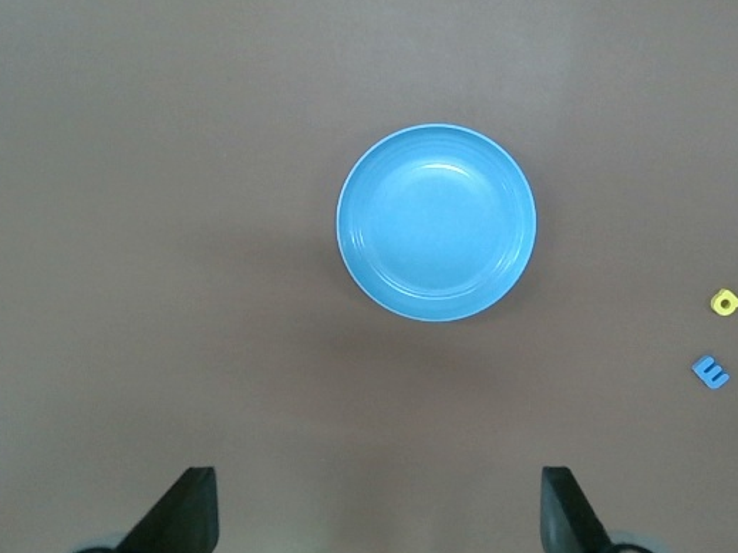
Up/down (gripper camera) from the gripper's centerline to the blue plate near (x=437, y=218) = Up
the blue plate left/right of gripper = Right
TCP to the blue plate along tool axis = 40.5 cm
